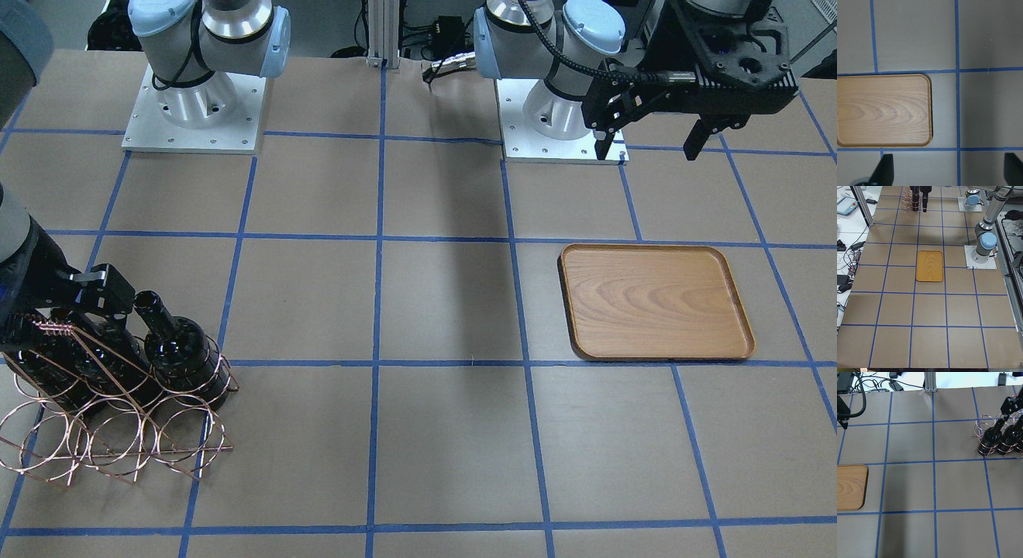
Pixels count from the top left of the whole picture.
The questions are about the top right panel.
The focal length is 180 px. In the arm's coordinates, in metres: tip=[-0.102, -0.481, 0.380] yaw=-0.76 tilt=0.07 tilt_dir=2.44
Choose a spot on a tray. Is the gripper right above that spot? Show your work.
Tray: pixel (882, 111)
Where the gripper would land: (946, 97)
Gap right in the picture ≈ -0.198 m
Gap up in the picture ≈ -0.042 m
Picture right, in the arm's axes = (cos(yaw), sin(yaw)) = (cos(-0.76), sin(-0.76)) = (0.725, -0.689)
Picture up, in the arm's axes = (-sin(yaw), cos(yaw)) = (0.689, 0.725)
Move = gap right × picture right + gap up × picture up = -0.198 × (0.725, -0.689) + (-0.042) × (0.689, 0.725) = (-0.172, 0.106) m
Target = tip + move = (-0.102, -0.481) + (-0.172, 0.106) = (-0.274, -0.375) m
Length of the move = √((-0.172)² + 0.106²) = 0.202 m
Lined up (within 0.02 m)? 0.202 ≥ 0.02, so no
